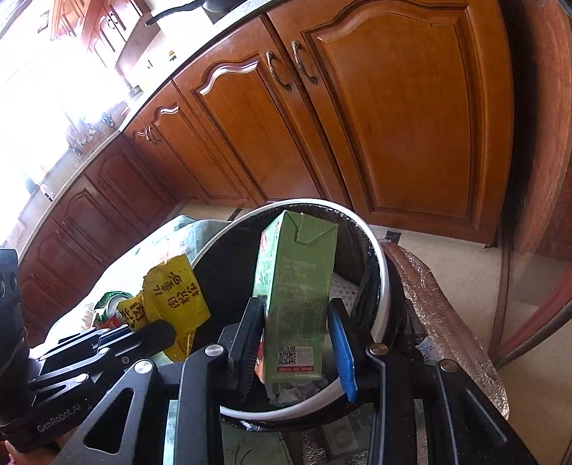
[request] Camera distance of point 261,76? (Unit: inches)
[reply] Point 261,76 sits about 19.9 in away.
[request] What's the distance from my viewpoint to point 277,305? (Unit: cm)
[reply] 10.7 cm or so.
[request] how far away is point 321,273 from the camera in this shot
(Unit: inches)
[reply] Point 321,273 sits about 4.5 in away.
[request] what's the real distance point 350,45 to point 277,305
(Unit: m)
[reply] roughly 0.472 m
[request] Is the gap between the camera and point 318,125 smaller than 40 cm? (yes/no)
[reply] No.
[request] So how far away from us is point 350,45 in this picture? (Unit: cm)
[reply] 34.5 cm from the camera.
